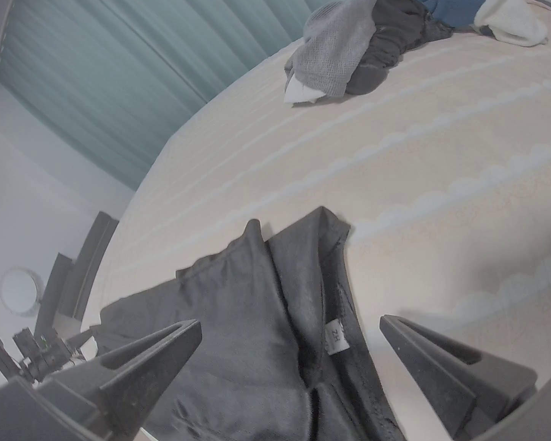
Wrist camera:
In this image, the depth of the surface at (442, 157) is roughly 0.124 m.
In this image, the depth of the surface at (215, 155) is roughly 0.419 m.
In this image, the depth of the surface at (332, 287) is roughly 0.128 m.
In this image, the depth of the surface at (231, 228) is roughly 0.239 m.
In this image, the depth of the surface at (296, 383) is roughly 0.100 m.
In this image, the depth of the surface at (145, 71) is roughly 1.183 m.
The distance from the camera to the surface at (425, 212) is 0.116 m.
